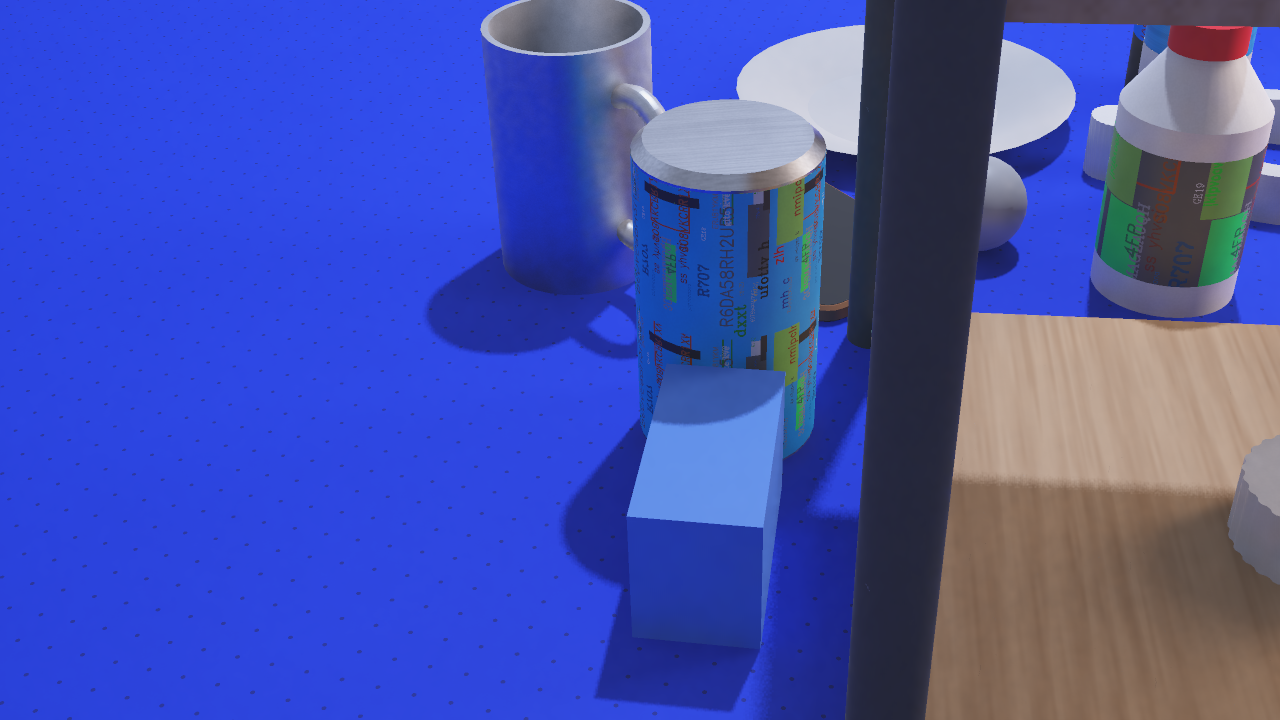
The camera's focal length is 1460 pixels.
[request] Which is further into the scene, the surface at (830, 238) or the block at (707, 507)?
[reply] The surface at (830, 238) sits farther back.
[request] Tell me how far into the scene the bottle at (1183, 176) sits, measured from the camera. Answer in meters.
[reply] Estimated at 0.575 metres.
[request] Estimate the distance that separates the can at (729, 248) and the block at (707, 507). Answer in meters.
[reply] Somewhere around 0.089 metres.
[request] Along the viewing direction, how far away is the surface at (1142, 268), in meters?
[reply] Estimated at 0.604 metres.
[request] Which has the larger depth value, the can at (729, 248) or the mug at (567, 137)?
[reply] The mug, I'd say.
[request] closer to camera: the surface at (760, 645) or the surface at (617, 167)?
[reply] The surface at (760, 645) sits closer.
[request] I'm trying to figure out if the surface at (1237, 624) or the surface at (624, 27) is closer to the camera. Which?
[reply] the surface at (1237, 624)
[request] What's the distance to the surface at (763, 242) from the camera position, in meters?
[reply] About 0.476 metres.
